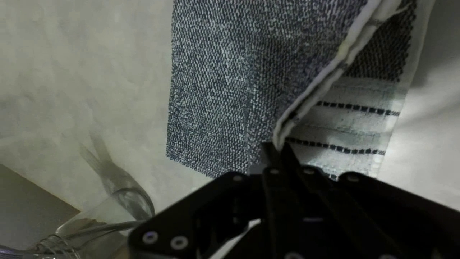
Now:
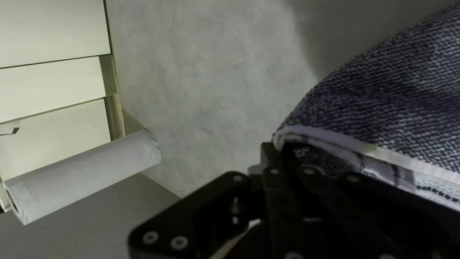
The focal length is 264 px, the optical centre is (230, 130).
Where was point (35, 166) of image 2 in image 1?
out of view
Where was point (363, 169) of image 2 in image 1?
moved
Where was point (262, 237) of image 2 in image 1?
on the gripper
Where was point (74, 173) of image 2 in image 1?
out of view
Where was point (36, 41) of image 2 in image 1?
out of view
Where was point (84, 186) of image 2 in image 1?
out of view
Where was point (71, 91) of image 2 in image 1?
out of view
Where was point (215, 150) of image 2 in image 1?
[39, 116]
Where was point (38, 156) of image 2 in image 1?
out of view
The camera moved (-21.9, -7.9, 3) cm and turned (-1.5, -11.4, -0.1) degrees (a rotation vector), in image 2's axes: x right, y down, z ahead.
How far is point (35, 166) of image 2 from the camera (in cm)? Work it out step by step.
In image 1: out of view, so can't triangulate
Depth by eye ≈ 188.8 cm
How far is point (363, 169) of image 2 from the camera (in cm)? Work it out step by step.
In image 1: it moved, so can't triangulate
Depth by eye ≈ 14.9 cm
